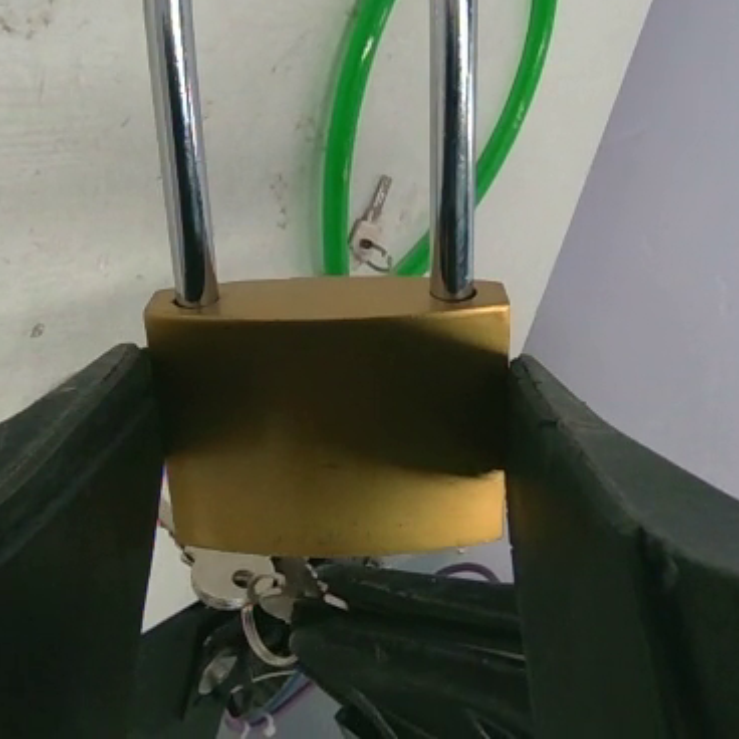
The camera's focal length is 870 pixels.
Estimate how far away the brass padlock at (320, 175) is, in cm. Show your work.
True span ~ 4.7 cm
Edge pixels: (164, 177), (472, 175)
Span in the image = sqrt((472 - 164)**2 + (177 - 175)**2) = 308 px
Depth = focal length * true span / span in the image = 870 * 4.7 / 308 = 13.3 cm
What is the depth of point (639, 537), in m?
0.07
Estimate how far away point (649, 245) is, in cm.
70.8
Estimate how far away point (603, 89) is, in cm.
62.4
